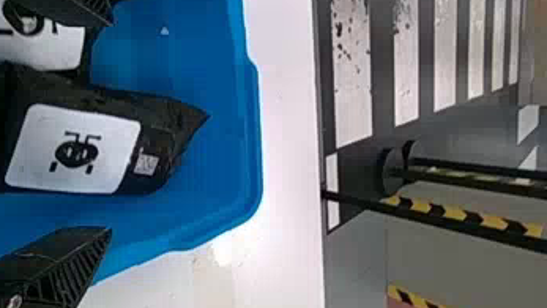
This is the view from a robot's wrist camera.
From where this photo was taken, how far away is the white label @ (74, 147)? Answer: 20.5 cm.
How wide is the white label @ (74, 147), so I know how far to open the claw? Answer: 6.5 cm.
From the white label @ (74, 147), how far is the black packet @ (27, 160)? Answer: 2.5 cm.
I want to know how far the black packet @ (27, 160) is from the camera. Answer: 19.3 cm.
